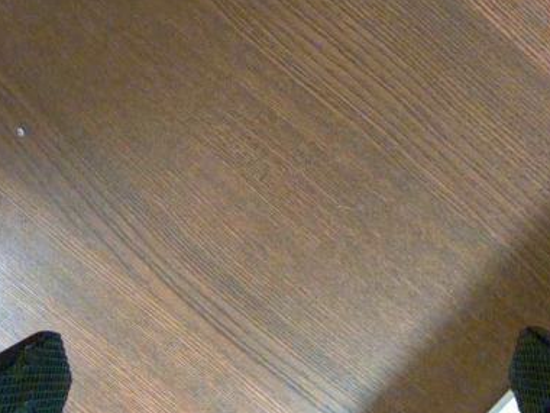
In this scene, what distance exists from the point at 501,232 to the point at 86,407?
307mm

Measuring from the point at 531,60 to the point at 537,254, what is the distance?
124 millimetres

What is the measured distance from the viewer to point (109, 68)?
30.9 cm

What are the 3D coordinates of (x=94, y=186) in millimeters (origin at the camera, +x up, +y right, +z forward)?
(14, -120, 318)

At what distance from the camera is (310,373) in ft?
1.051

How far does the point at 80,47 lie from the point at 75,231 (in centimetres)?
12.2

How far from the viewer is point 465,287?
0.998ft

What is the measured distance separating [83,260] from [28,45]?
0.147 m

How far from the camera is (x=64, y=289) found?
328 mm

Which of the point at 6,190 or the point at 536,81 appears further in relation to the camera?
the point at 6,190

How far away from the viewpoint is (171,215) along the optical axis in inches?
12.44

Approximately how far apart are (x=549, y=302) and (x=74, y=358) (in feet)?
1.058

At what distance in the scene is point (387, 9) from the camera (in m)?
0.289

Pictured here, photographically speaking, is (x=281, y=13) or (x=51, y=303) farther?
(x=51, y=303)

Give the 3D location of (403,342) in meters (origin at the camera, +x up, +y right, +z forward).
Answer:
(-0.090, 0.085, 0.312)

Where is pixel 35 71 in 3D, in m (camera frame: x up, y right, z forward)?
(0.089, -0.159, 0.313)

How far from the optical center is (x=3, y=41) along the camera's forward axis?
1.027 feet

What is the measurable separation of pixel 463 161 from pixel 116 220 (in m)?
0.231

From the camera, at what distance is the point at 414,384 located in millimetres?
315

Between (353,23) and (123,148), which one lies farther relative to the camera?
(123,148)

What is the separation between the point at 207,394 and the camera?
32.9cm
